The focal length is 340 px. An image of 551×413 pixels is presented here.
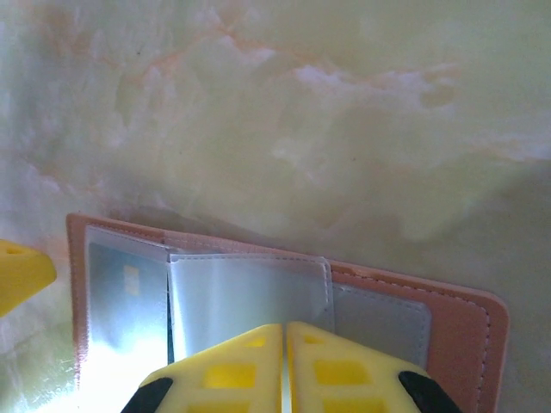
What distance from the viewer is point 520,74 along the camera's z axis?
6.7 centimetres

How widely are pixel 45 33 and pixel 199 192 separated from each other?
0.125 metres

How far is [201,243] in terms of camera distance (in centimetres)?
11.3

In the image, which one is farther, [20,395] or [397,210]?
[20,395]

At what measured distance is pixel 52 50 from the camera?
0.521 feet

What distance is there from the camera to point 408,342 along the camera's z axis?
8.3cm

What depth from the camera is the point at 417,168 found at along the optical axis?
0.079 meters

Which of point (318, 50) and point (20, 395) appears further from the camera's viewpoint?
point (20, 395)

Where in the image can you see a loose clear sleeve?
[245, 297]

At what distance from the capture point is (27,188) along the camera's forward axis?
18.6 centimetres

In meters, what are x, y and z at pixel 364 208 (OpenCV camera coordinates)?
(0.022, 0.000, 0.086)

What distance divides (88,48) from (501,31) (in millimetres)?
153

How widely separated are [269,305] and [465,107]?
0.235ft

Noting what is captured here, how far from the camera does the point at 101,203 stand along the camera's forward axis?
0.149 m

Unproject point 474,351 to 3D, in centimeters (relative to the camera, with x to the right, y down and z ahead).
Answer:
(4.5, 3.3, 7.5)

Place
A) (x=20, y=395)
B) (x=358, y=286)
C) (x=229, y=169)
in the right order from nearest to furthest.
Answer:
(x=358, y=286)
(x=229, y=169)
(x=20, y=395)

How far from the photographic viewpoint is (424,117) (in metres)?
0.077

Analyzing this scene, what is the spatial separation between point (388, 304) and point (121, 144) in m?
0.117
